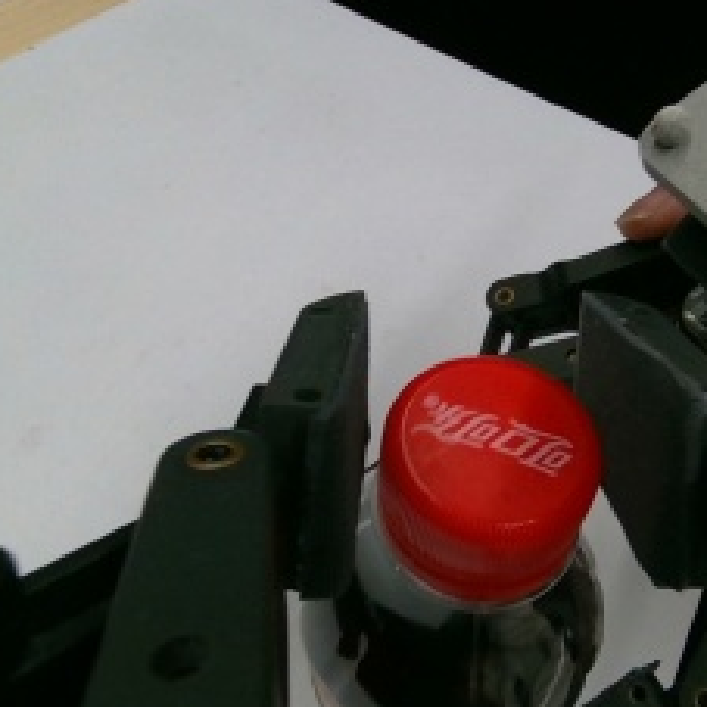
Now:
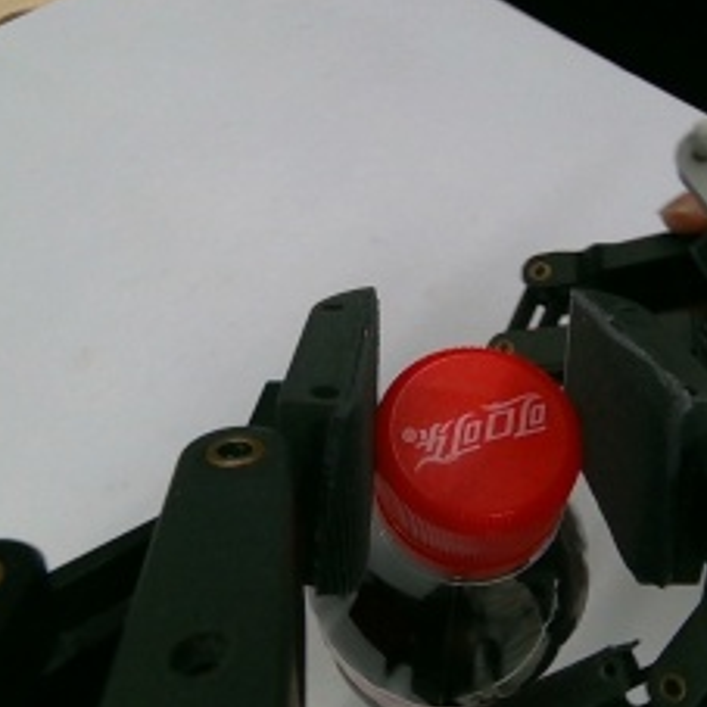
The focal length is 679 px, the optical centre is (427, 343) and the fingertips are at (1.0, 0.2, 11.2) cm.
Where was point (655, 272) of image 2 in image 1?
[620, 281]
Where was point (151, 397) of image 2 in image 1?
[106, 472]
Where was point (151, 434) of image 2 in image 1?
[109, 509]
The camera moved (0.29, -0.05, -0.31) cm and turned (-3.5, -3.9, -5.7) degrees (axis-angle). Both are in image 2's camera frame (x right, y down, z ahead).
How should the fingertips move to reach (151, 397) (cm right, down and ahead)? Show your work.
In image 1: (106, 472)
Lens distortion: small
Without the rotation = (106, 472) rotated by (3.5, 3.9, 5.7) degrees = (154, 397)
Parallax in x = 154 - 151 = 3 px, too small to triangulate
Estimated depth: about 29.7 cm
Right of the camera = (x - centre x) * depth / focal length = (151 - 427) * 29.7 / 679 = -12.1 cm
Down from the camera = (y - centre y) * depth / focal length = (397 - 343) * 29.7 / 679 = 2.4 cm
Offset = (right, down, depth) - fingertips = (-12.1, 2.4, 29.7) - (1.0, 0.2, 11.2) = (-13.1, 2.2, 18.5) cm
Between the fingers? no
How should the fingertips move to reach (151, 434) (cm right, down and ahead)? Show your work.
In image 1: (109, 509)
Lens distortion: small
Without the rotation = (109, 509) rotated by (3.5, 3.9, 5.7) degrees = (155, 433)
Parallax in x = 155 - 151 = 4 px, too small to triangulate
Estimated depth: about 28.8 cm
Right of the camera = (x - centre x) * depth / focal length = (151 - 427) * 28.8 / 679 = -11.7 cm
Down from the camera = (y - centre y) * depth / focal length = (434 - 343) * 28.8 / 679 = 3.9 cm
Offset = (right, down, depth) - fingertips = (-11.7, 3.9, 28.8) - (1.0, 0.2, 11.2) = (-12.7, 3.7, 17.6) cm
Between the fingers? no
